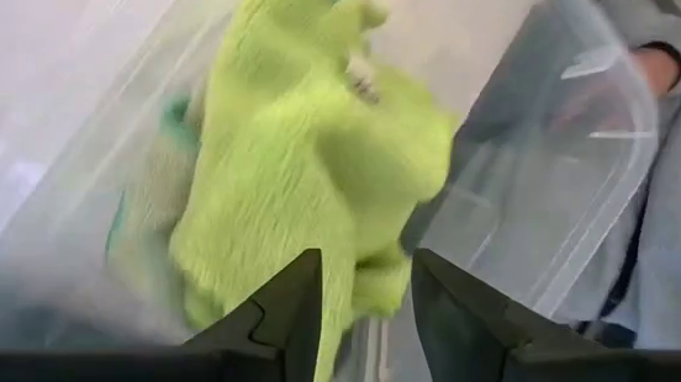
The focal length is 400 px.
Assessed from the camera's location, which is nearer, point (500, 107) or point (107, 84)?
point (107, 84)

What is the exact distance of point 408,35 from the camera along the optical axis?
28.6 centimetres

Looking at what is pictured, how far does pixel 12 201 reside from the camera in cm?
22.2

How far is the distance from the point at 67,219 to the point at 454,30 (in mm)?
289

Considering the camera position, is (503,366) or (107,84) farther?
(107,84)

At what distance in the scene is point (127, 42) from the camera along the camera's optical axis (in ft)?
0.745

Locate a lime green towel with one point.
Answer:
(306, 147)

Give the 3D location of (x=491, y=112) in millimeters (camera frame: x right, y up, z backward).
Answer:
(123, 64, -329)

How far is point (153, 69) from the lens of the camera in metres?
0.234

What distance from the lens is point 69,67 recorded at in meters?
0.220

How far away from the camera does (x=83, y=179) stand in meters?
0.232

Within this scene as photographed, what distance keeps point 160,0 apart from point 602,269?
49.2 centimetres

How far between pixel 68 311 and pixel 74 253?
38mm

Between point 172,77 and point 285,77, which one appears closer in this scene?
point 285,77

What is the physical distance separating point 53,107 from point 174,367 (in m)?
0.246

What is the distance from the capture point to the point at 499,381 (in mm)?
62

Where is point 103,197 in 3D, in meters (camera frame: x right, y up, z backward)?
(-0.143, -0.004, -0.237)

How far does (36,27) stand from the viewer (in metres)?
0.211
